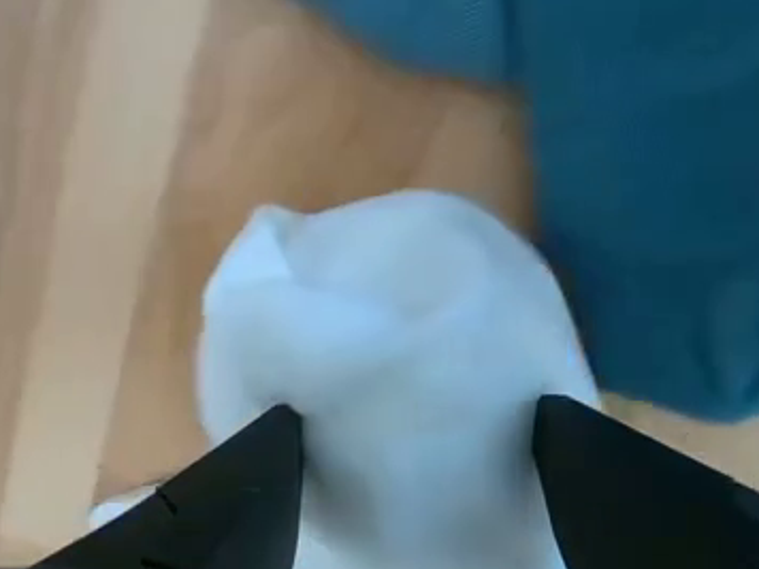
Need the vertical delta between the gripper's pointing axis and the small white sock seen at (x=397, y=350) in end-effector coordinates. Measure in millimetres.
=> up by 17 millimeters
